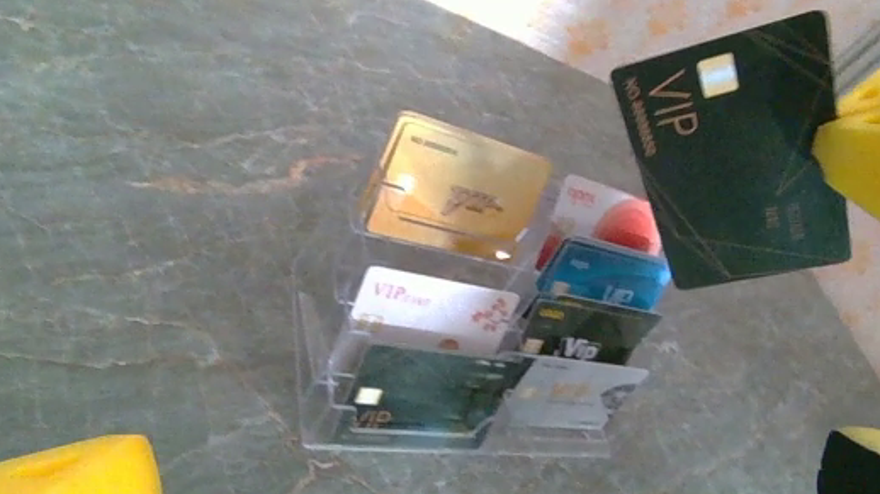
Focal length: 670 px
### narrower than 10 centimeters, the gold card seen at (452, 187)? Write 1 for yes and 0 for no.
1

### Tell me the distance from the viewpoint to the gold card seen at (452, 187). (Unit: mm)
322 millimeters.

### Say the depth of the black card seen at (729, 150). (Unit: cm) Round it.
18 centimeters.

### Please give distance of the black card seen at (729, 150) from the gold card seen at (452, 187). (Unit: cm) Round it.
16 centimeters.

